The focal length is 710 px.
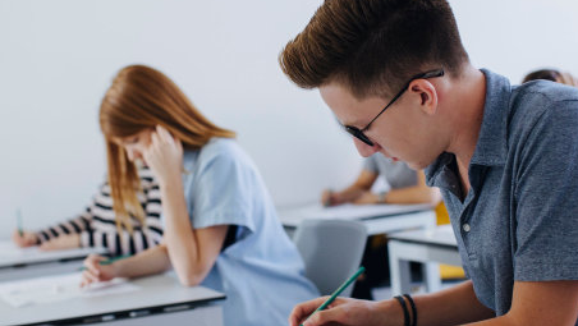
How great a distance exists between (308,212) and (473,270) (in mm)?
2447

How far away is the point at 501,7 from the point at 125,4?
248 cm

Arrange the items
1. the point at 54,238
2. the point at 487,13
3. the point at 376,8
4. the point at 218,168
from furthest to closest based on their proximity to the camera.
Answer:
the point at 487,13 → the point at 54,238 → the point at 218,168 → the point at 376,8

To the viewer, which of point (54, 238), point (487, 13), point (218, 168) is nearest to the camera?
point (218, 168)

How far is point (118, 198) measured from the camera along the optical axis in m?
2.33

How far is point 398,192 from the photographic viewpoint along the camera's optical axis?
3.49 metres

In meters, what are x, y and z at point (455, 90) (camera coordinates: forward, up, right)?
(1.00, 0.10, 0.24)

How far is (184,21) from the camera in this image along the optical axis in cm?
380

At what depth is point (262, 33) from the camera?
3.99 meters

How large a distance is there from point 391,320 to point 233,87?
9.34ft

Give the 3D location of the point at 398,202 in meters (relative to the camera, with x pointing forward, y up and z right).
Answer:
(3.48, -0.19, 0.54)

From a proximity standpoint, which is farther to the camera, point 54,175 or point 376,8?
point 54,175

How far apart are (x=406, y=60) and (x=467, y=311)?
50cm

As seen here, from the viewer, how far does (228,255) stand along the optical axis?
6.55 feet

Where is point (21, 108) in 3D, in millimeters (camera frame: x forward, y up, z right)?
(3434, 266, -1296)

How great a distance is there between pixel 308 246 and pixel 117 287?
58 cm

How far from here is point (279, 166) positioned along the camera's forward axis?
4.05 metres

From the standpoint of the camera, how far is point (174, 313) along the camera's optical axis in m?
1.66

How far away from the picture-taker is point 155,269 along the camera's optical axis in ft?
6.86

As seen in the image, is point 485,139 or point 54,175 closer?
point 485,139

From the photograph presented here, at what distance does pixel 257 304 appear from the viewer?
1.96m

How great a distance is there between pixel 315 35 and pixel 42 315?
3.29ft

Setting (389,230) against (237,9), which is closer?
(389,230)
